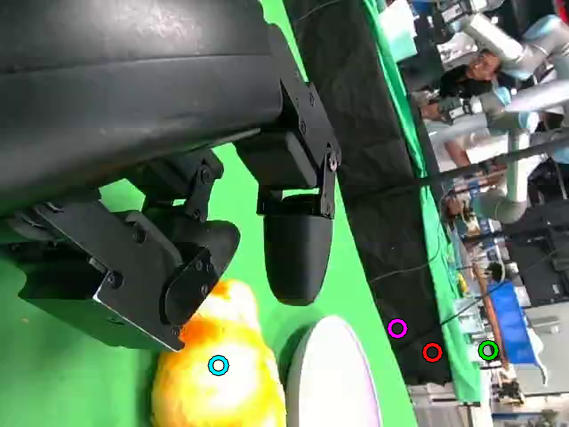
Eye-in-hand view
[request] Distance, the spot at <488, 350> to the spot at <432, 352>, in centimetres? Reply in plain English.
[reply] A straight line from the spot at <488, 350> to the spot at <432, 352> would be 17.7 cm long.
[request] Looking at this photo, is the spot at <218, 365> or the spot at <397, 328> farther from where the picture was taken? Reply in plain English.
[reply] From the camera's viewpoint, the farther of the spot at <218, 365> and the spot at <397, 328> is the spot at <397, 328>.
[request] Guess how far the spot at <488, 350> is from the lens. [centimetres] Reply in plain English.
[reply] The camera's distance to the spot at <488, 350> comes out to 103.6 cm.
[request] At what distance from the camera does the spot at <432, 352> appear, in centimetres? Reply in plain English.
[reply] From where the picture was taken, the spot at <432, 352> is about 101.9 cm away.
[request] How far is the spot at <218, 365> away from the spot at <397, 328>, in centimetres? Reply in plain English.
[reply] The distance of the spot at <218, 365> from the spot at <397, 328> is about 98.6 cm.
